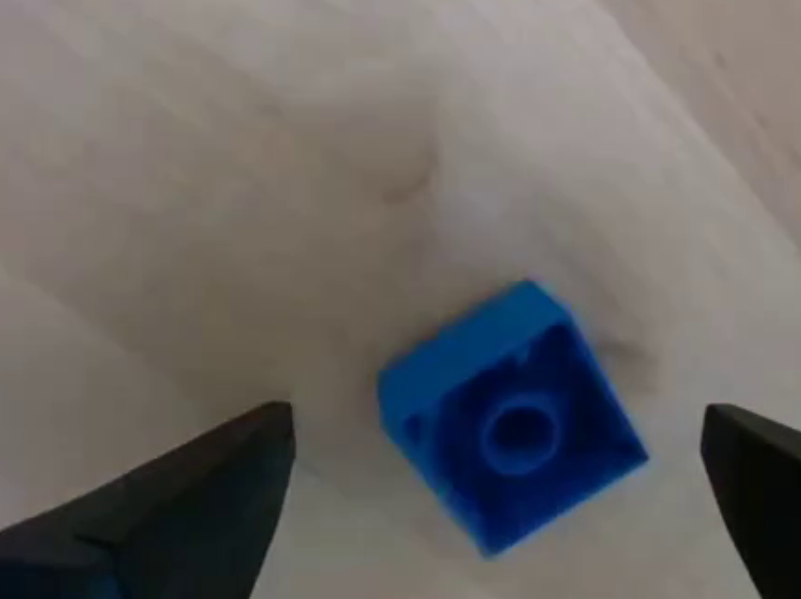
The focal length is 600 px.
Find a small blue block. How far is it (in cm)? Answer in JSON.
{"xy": [509, 429], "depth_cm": 9.6}
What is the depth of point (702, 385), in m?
0.12
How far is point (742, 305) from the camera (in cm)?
11.7
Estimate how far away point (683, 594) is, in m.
0.14
